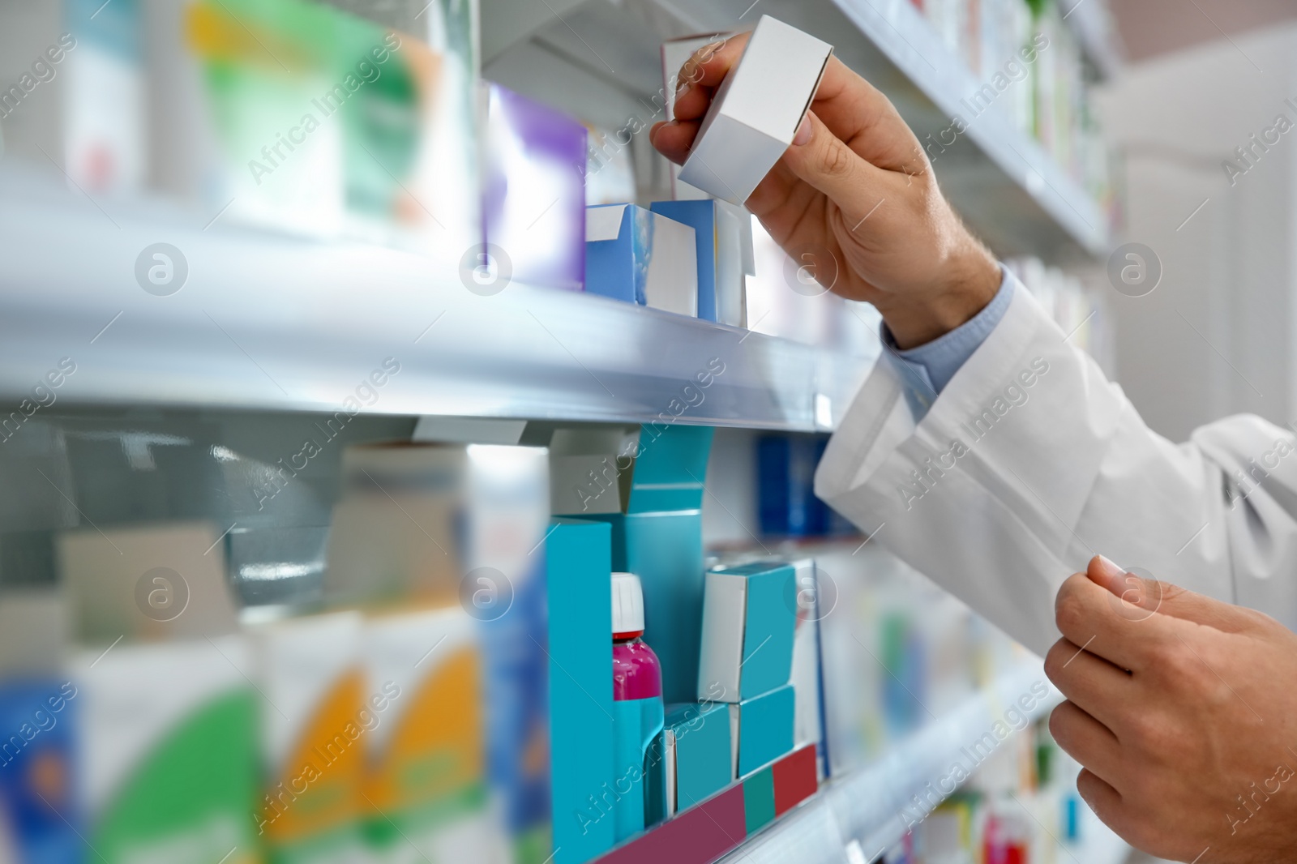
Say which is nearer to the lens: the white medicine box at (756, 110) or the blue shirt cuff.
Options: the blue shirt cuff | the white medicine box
the white medicine box
